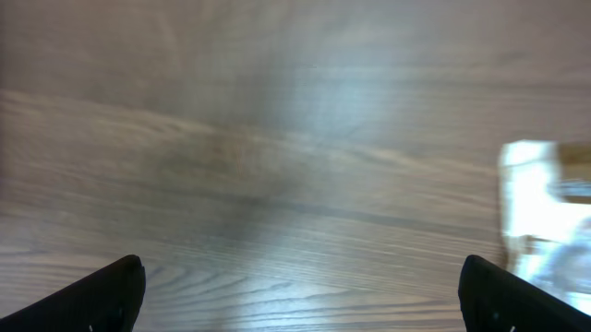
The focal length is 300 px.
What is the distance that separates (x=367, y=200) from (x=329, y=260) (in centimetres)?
8.0

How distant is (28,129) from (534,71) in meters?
0.530

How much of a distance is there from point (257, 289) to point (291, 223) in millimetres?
85

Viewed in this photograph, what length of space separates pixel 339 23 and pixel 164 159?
0.226 meters

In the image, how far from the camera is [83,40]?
28.9 centimetres

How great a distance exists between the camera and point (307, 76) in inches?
12.07

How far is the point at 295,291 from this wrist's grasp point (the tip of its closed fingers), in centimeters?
26.6

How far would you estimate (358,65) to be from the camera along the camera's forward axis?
0.308 meters

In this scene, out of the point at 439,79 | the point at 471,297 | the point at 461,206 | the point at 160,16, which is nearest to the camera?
the point at 471,297

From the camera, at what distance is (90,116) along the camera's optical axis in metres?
0.299

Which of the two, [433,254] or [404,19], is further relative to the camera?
[433,254]

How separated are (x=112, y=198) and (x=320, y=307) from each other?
0.845 ft

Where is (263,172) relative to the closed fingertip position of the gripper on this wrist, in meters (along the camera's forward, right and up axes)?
(0.223, -0.033, 0.028)

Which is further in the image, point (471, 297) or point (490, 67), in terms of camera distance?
point (490, 67)

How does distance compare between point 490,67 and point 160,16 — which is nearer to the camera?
point 160,16

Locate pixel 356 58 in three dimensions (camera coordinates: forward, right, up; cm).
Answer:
(30.7, 6.2, 11.1)

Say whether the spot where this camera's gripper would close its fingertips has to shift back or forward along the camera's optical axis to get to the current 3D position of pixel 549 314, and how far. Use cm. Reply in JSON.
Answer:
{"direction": "back", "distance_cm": 3.5}

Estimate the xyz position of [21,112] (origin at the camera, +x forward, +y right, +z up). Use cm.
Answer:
(29.4, -27.2, 5.5)

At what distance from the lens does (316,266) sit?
1.102ft

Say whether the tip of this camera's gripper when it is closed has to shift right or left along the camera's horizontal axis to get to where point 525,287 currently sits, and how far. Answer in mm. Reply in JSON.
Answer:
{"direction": "right", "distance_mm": 55}

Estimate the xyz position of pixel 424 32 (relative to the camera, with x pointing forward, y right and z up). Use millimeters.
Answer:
(307, 132, 139)

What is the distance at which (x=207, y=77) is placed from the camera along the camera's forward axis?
0.987ft

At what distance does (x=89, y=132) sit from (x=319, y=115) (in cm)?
23.5

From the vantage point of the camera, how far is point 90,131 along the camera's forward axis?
0.301 m

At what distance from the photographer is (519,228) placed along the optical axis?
330 mm

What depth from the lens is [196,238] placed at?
323mm

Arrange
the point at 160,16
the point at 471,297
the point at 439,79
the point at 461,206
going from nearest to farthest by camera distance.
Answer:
the point at 471,297 → the point at 160,16 → the point at 439,79 → the point at 461,206
